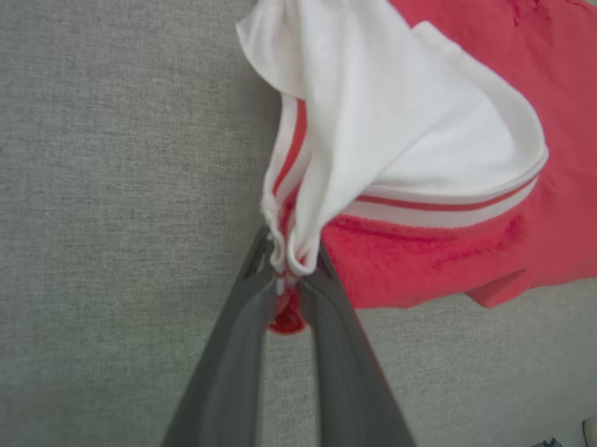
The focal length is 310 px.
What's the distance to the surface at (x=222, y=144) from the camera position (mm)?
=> It's about 122mm away.
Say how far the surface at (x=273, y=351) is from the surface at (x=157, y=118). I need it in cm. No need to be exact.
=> Around 11cm.
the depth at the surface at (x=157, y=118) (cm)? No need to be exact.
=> About 11cm from the camera.
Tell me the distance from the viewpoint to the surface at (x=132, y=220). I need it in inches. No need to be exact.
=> Depth: 4in.
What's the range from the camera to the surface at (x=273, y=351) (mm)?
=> Close to 128mm.
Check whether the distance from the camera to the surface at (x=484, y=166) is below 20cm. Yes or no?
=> Yes
